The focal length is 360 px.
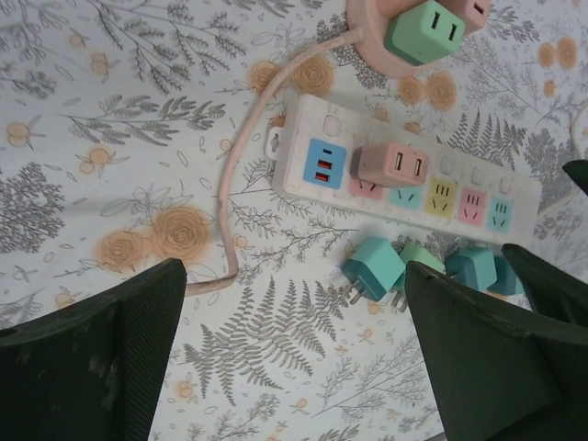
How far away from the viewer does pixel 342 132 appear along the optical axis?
0.29 meters

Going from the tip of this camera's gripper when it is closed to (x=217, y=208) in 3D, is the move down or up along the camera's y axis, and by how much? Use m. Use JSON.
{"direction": "up", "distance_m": 0.029}

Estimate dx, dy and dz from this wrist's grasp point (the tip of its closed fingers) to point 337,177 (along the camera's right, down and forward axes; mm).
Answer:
(37, -54, 140)

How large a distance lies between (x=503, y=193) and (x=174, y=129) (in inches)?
12.76

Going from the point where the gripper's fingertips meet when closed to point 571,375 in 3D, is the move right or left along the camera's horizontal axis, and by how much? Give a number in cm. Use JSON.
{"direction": "right", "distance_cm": 4.4}

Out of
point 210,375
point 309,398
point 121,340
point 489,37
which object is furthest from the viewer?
point 489,37

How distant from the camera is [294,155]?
0.894 feet

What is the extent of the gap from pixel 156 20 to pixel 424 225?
0.28 metres

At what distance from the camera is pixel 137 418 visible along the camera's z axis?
106mm

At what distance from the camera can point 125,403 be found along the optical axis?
0.10 meters

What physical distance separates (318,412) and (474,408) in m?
0.28

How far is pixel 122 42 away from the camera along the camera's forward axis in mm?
248

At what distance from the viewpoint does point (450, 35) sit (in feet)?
0.90

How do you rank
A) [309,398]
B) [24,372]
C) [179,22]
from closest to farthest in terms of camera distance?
1. [24,372]
2. [179,22]
3. [309,398]

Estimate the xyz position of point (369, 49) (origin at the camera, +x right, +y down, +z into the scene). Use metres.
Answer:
(0.069, -0.149, 0.309)

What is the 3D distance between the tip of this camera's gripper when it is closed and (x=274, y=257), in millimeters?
157

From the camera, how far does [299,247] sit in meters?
0.31

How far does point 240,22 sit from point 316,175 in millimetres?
134

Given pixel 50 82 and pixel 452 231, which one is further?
pixel 452 231

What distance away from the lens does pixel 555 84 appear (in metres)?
0.44

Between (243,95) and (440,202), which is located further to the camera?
(440,202)

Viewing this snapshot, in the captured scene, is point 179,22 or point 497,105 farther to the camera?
point 497,105

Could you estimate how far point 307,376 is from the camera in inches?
12.83

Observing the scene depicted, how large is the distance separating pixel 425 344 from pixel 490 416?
4.1cm

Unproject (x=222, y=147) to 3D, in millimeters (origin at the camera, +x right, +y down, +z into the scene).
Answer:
(-53, -58, 281)

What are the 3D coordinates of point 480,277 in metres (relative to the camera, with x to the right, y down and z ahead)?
(0.197, 0.059, 0.369)

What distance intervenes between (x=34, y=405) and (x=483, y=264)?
1.286ft
